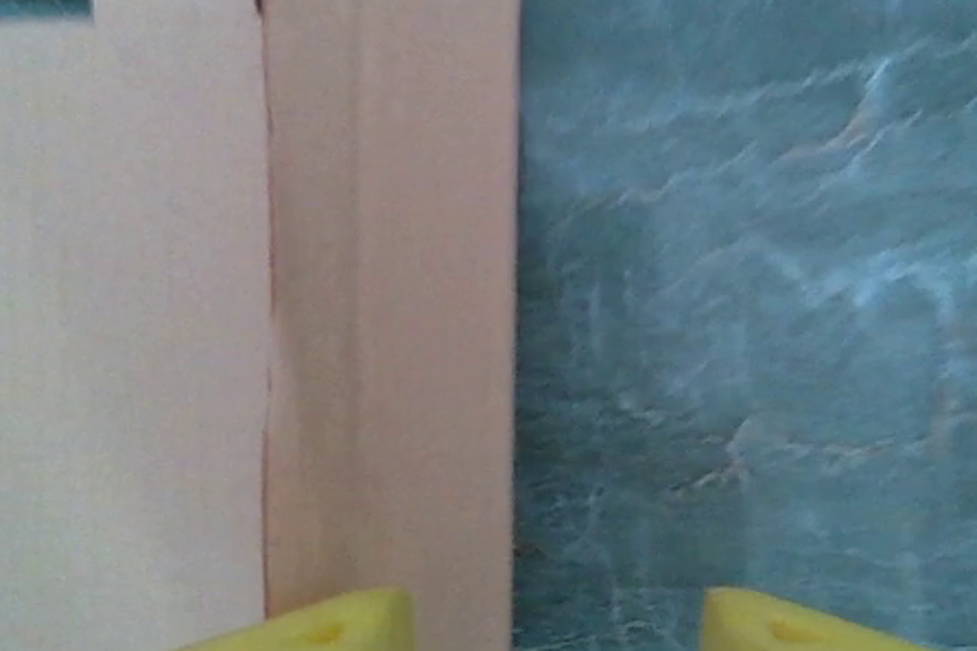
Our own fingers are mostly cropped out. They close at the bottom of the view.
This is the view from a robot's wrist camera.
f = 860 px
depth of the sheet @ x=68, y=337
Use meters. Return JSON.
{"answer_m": 0.128}
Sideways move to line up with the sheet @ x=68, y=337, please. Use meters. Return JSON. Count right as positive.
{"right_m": -0.074}
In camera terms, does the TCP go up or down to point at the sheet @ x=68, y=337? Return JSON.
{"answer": "up"}
